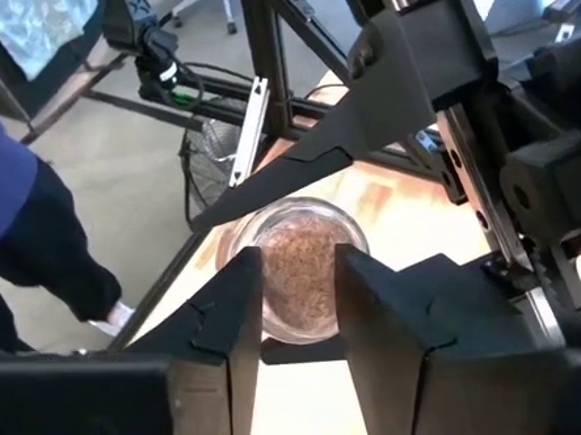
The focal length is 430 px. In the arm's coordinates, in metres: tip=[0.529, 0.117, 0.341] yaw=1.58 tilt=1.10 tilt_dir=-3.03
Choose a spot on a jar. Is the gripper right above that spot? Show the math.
Jar: at (298, 229)
Spot straight below the gripper: (306, 268)
Error right in the image ≈ -0.001 m
Error up in the image ≈ 0.010 m
Image right, in the arm's axes = (cos(yaw), sin(yaw)) = (cos(1.58), sin(1.58)) = (-0.009, 1.000)
Image up, in the arm's axes = (-sin(yaw), cos(yaw)) = (-1.000, -0.009)
Move = error right × image right + error up × image up = -0.001 × (-0.009, 1.000) + 0.010 × (-1.000, -0.009) = (-0.010, -0.001) m
Goal = tip + move = (0.529, 0.117) + (-0.010, -0.001) = (0.519, 0.116) m
Distance to move = √((-0.010)² + (-0.001)²) = 0.010 m
Lined up (within 0.02 m)? 0.010 < 0.02, so yes
